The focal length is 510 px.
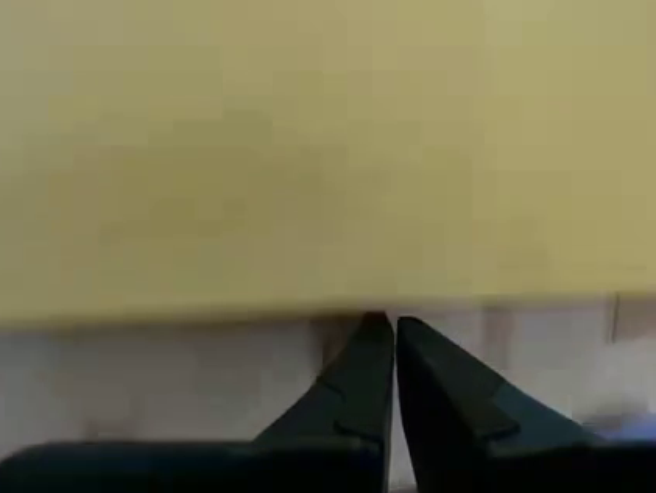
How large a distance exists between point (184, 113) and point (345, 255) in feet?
0.132

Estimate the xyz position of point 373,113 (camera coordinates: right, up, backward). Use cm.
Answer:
(0.9, 2.8, -10.5)

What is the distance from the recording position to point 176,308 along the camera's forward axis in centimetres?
9.2

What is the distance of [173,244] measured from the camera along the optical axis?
92 mm

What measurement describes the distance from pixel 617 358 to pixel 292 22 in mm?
120

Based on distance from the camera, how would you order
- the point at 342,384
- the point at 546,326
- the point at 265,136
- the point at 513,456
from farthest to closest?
1. the point at 546,326
2. the point at 265,136
3. the point at 342,384
4. the point at 513,456

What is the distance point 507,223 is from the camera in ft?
0.376

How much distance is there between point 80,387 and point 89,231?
2.6cm

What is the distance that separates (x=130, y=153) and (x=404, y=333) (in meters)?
0.058

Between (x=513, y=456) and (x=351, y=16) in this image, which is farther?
(x=351, y=16)

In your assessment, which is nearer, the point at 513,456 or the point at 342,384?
the point at 513,456

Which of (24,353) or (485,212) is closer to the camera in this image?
(24,353)

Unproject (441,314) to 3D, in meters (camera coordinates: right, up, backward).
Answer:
(0.026, -0.015, -0.112)

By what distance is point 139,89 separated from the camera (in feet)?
0.292

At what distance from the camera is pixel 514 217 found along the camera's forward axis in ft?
0.378

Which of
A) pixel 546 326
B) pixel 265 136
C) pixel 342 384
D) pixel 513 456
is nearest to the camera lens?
pixel 513 456

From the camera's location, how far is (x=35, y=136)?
0.274 ft

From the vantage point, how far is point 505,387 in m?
0.070

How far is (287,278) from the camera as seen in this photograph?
0.099m

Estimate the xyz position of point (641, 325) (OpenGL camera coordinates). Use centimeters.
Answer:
(8.9, -2.2, -13.8)

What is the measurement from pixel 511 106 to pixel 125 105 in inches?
3.24

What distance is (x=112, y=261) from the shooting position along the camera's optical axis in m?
0.088

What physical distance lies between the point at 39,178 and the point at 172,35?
0.109 feet
